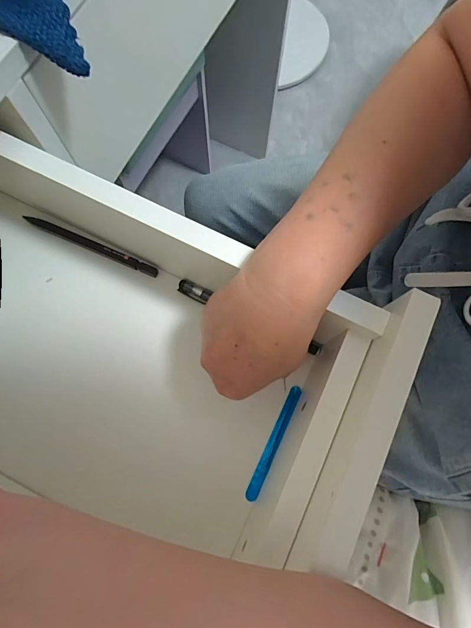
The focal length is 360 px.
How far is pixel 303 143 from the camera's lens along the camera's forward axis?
1.135 m

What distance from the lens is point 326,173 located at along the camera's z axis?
23.1 cm

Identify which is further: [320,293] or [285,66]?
[285,66]

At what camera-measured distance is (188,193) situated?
1.711 ft

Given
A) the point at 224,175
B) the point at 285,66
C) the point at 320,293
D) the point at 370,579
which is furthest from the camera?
the point at 285,66

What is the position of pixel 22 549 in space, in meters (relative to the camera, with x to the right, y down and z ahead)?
(-0.086, 0.096, 0.145)

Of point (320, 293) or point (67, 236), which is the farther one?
point (67, 236)

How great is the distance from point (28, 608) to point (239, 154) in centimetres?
116.7

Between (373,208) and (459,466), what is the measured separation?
212 mm

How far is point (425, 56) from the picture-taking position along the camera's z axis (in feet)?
0.774

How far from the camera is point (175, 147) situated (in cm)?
101.0

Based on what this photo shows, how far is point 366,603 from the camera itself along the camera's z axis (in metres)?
0.166

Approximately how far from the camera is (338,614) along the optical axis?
0.153 metres

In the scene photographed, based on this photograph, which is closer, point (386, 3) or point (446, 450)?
point (446, 450)

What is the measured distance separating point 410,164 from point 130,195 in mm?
192

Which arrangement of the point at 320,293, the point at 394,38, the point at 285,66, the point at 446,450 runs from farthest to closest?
1. the point at 394,38
2. the point at 285,66
3. the point at 446,450
4. the point at 320,293

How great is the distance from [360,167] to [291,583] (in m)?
0.229

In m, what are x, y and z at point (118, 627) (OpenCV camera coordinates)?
(-0.044, 0.117, 0.134)

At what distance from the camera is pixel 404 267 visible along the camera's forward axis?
0.343 m

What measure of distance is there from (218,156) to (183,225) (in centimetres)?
93.3

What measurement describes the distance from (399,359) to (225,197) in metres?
0.343

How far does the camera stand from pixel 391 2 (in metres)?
1.337

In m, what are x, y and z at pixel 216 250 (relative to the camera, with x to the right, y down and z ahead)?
(-0.013, -0.045, 0.253)
